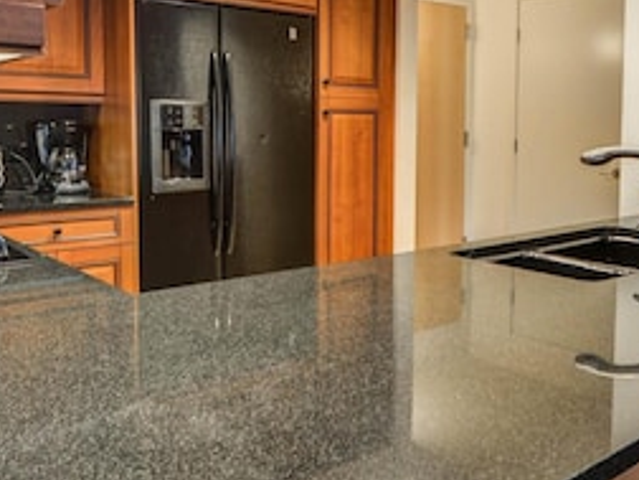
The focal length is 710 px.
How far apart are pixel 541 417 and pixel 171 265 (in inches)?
95.3

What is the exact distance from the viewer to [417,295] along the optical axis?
1.32 metres

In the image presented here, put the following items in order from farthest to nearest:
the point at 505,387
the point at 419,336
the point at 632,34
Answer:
the point at 632,34, the point at 419,336, the point at 505,387

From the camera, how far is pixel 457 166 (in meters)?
5.45

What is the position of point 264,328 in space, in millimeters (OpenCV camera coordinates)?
(-77, 128, 1140)

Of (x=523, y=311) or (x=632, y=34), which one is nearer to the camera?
(x=523, y=311)

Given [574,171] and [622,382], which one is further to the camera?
[574,171]

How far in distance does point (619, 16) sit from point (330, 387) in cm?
427

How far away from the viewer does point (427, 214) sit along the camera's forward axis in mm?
5331

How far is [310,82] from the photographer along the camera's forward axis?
3.35 meters

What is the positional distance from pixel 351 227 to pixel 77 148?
135 cm

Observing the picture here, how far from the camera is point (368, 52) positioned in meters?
3.56

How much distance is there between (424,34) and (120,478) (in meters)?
4.79

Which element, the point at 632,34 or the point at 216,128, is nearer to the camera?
the point at 632,34

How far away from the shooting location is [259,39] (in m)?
3.14

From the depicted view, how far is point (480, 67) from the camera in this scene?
17.3 ft

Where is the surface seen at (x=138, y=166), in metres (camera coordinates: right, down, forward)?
(-0.71, -0.31, 2.91)

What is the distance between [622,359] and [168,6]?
2.43 metres

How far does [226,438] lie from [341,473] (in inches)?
5.4

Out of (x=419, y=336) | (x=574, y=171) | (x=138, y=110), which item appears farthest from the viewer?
(x=574, y=171)

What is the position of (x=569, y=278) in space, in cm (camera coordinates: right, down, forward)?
(55, 8, 153)

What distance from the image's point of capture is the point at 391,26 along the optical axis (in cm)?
364

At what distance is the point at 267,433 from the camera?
78 centimetres
